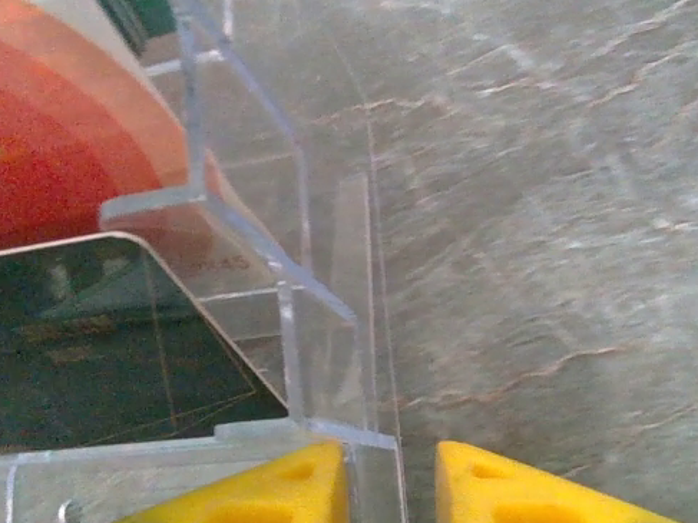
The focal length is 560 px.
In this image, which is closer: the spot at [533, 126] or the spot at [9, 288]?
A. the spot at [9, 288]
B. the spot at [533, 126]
A
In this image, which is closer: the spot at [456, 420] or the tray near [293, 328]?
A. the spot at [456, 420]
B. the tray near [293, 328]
B
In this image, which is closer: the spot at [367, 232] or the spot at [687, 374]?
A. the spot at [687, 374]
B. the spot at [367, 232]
A
